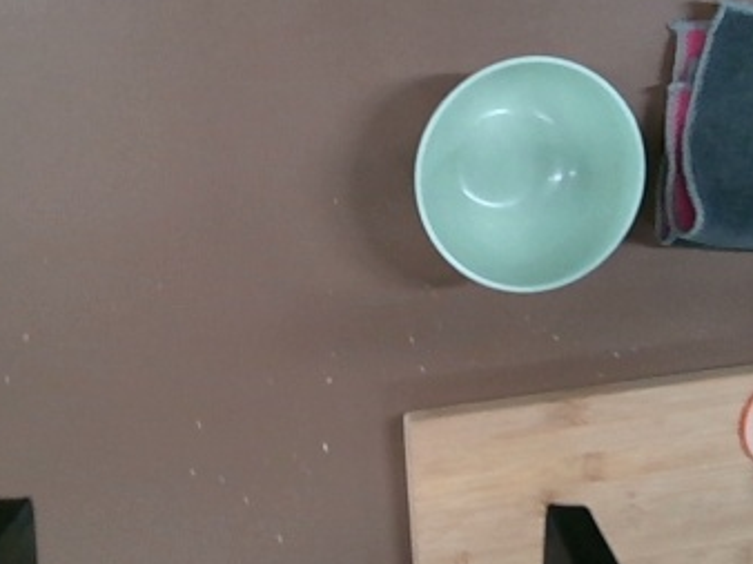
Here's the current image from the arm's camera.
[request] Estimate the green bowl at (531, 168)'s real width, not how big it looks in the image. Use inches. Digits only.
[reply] 4.7
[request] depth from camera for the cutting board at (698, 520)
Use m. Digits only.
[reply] 0.529
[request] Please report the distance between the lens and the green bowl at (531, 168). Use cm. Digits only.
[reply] 47.4
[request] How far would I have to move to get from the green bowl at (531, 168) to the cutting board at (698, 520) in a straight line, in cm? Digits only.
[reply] 25.0
